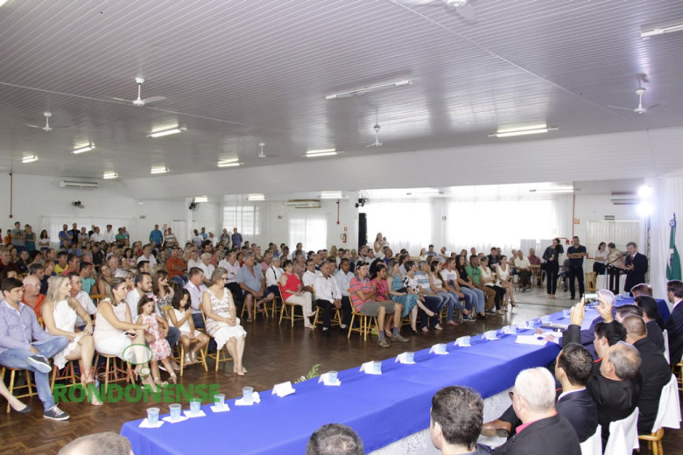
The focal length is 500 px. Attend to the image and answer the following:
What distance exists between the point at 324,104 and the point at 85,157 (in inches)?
342

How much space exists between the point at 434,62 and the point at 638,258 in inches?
235

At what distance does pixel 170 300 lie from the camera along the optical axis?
564 cm

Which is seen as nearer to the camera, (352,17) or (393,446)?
(393,446)

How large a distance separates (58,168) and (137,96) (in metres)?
10.4

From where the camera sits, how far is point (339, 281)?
28.6 feet

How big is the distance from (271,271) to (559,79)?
18.6 ft

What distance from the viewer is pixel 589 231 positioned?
1424 cm

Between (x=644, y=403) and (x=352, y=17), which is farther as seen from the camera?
(x=352, y=17)

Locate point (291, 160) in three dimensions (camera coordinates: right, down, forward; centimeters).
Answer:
(-135, -180, 1338)

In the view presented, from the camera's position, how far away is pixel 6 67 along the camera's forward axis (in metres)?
5.78

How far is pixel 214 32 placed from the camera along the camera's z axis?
4.76 metres

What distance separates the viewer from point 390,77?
612 centimetres

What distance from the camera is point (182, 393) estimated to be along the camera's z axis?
479 cm

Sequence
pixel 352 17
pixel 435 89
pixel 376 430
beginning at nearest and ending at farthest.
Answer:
pixel 376 430 → pixel 352 17 → pixel 435 89

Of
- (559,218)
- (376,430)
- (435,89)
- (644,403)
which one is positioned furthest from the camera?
(559,218)

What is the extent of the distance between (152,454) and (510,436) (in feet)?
6.67

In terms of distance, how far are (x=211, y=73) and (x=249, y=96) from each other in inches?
41.9

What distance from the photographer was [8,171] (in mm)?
16250

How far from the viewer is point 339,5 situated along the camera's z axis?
416cm

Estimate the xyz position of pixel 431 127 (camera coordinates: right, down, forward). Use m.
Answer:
(1.62, -1.81, 8.98)

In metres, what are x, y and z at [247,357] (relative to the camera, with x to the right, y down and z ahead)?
(-1.17, 1.62, 6.20)
